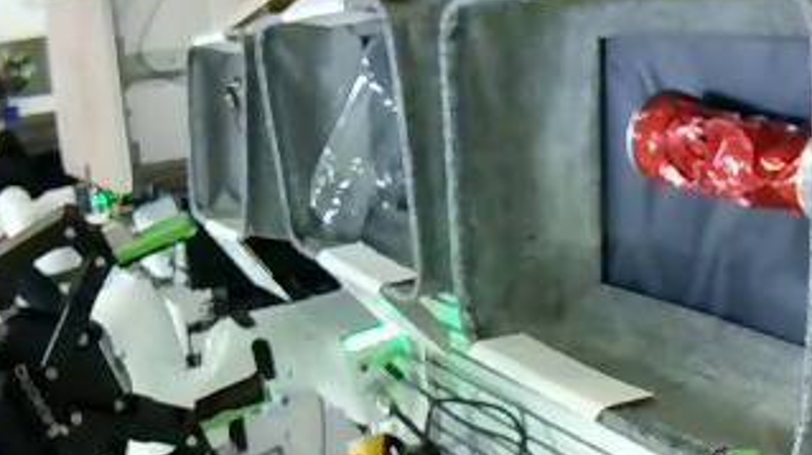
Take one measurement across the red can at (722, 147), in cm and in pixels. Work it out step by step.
Real size ≈ 4.2 cm
Edges: (710, 193), (732, 112)
Size in pixels = √((732 − 710)² + (193 − 112)²) = 84 px
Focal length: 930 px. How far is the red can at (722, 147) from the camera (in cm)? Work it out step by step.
Distance = focal length × real size / size in pixels = 930 × 4.2 / 84 = 46.5 cm
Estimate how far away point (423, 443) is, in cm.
115.9
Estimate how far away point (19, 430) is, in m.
0.385
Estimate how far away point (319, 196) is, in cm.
90.1
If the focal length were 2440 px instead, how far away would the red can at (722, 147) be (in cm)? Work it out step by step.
Distance = focal length × real size / size in pixels = 2440 × 4.2 / 84 = 122.0 cm
